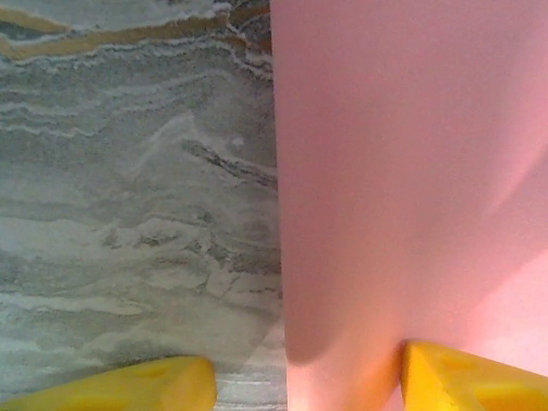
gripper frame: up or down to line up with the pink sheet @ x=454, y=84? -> Up.
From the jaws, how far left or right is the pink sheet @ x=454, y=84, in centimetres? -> Right 2.7 cm.
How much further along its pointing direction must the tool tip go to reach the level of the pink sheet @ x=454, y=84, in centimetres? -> 0.8 cm.
